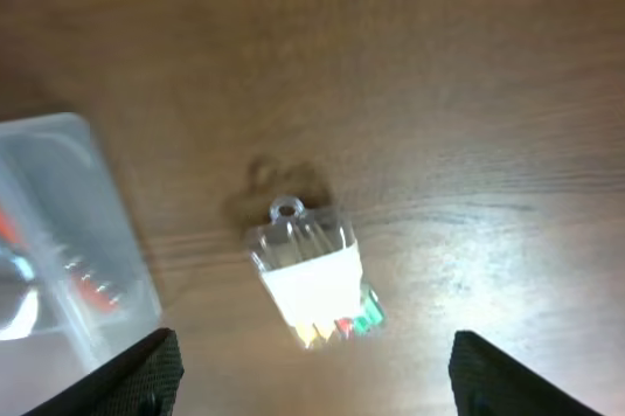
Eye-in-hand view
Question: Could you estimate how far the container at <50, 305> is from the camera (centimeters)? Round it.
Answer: roughly 29 cm

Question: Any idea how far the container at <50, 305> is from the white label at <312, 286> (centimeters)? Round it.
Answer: roughly 21 cm

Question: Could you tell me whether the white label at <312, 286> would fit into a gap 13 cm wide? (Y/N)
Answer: Y

